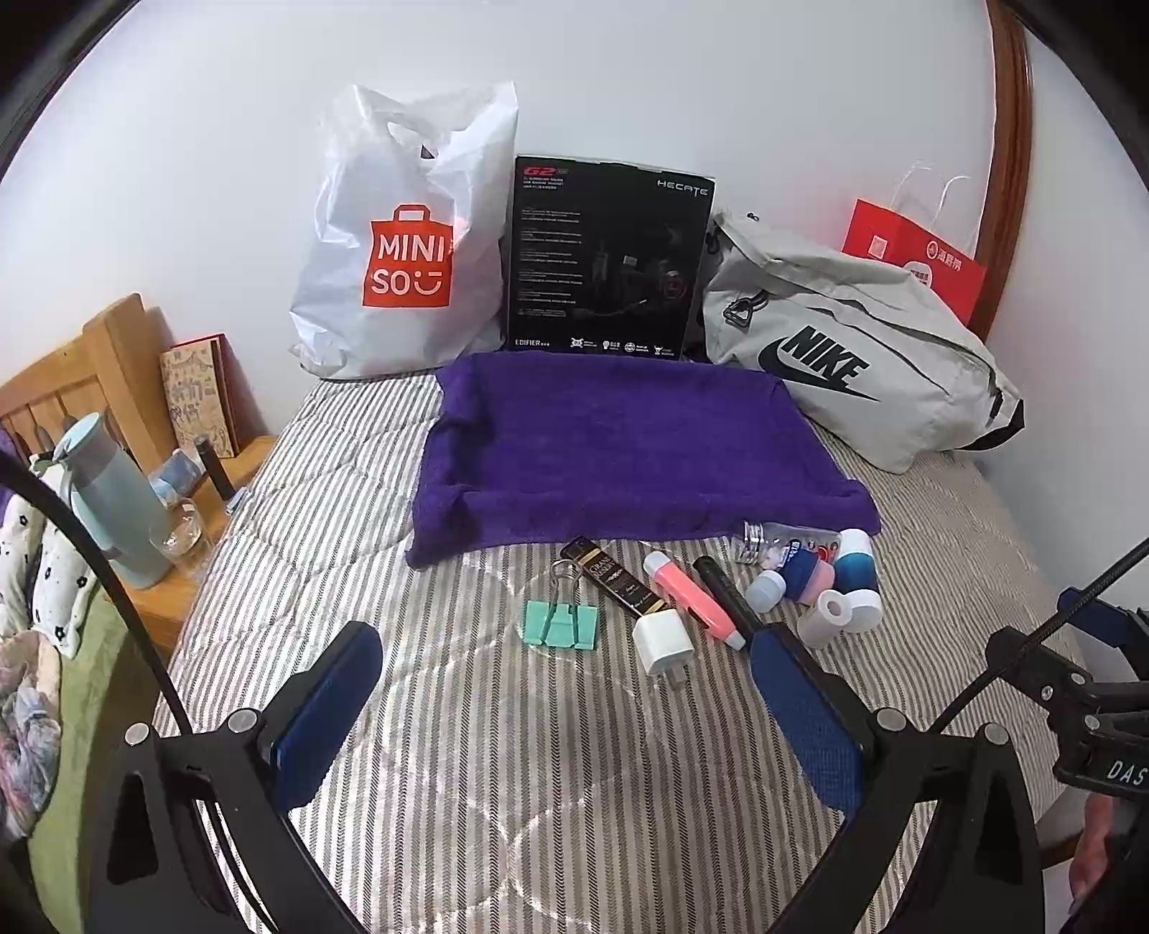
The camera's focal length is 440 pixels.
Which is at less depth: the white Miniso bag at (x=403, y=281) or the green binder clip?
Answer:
The green binder clip
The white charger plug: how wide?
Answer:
Roughly 31mm
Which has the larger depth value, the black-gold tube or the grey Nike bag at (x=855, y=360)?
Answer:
The grey Nike bag
